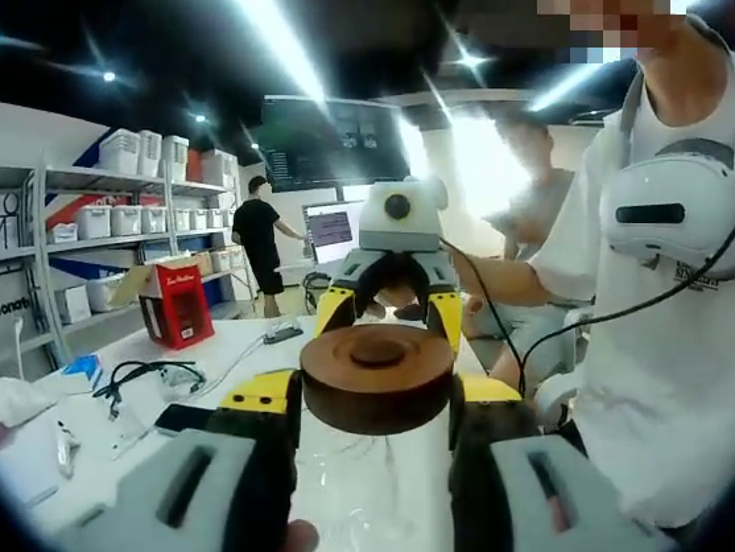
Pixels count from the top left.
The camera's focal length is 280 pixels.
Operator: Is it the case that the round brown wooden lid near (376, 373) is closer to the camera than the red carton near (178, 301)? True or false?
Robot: true
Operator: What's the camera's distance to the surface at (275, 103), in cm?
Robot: I'd estimate 77.1 centimeters.
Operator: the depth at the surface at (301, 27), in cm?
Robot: 178.3 centimeters from the camera.
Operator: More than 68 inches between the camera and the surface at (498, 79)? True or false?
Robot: true
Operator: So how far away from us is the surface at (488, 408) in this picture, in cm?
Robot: About 8.2 centimeters.
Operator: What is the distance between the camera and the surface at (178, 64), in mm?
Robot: Roughly 1718 millimeters.
